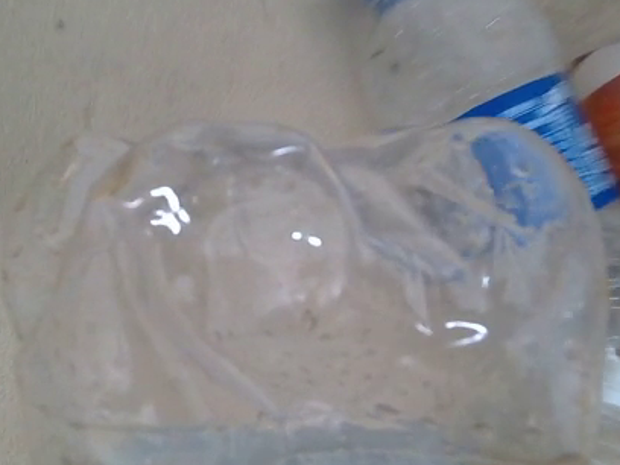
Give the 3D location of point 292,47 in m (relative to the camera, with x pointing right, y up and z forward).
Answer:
(-0.007, 0.066, 0.216)

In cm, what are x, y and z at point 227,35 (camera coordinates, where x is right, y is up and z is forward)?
(-2.9, 6.8, 20.9)

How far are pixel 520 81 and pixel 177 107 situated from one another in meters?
0.108

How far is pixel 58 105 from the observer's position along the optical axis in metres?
0.188

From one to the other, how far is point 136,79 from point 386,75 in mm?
83

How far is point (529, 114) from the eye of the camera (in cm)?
17.3

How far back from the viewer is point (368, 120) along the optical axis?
221 mm

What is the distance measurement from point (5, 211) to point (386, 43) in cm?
13.3

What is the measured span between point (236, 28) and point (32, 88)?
2.83 inches

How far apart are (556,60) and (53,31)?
0.518ft

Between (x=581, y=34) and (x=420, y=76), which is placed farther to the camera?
(x=581, y=34)

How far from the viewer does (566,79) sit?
186 mm

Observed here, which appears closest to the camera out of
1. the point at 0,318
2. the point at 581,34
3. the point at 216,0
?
the point at 0,318

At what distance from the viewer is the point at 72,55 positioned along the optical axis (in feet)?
0.629

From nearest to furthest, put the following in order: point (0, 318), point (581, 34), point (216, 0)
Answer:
point (0, 318) → point (216, 0) → point (581, 34)

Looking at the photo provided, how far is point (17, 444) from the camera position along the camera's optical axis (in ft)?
0.562

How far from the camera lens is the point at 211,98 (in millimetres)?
204

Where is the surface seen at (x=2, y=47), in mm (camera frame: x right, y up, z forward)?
(-98, 59, 185)

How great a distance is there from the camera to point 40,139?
7.29 inches

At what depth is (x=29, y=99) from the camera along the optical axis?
0.186 metres

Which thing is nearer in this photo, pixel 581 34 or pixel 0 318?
pixel 0 318

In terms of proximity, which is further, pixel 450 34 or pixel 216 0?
pixel 216 0

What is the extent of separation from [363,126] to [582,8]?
0.114 m
